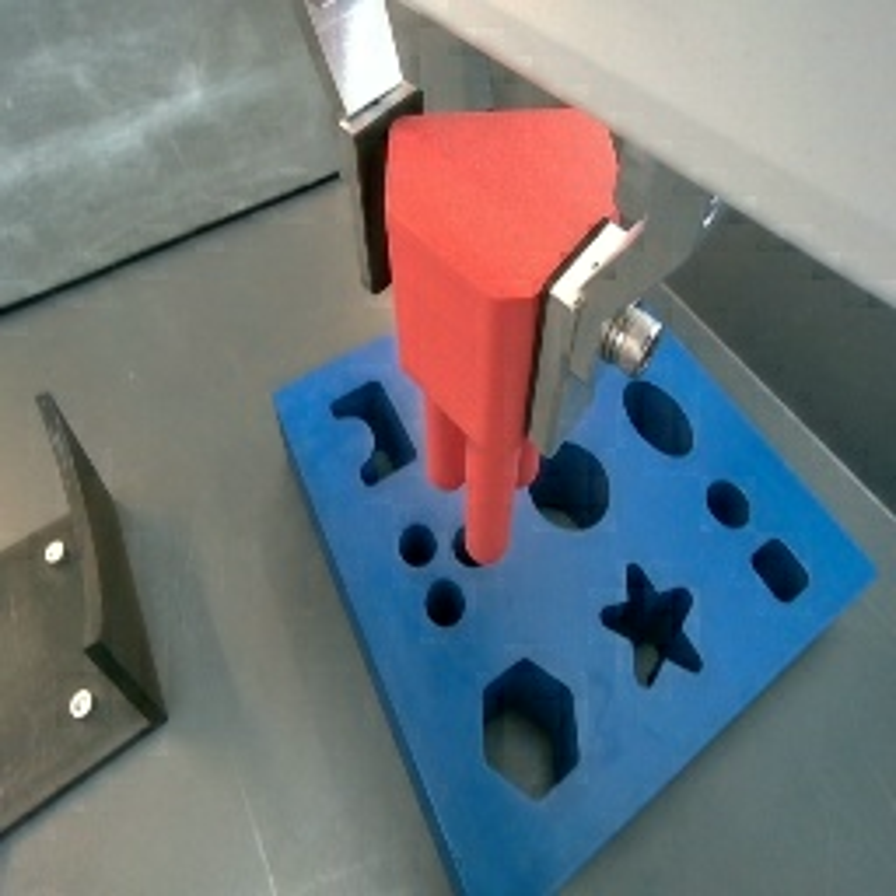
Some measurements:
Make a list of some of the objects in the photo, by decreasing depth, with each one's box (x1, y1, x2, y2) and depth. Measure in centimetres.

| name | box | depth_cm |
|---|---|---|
| black metal bracket | [0, 396, 168, 836] | 27.3 |
| blue shape sorting board | [276, 336, 872, 896] | 25.9 |

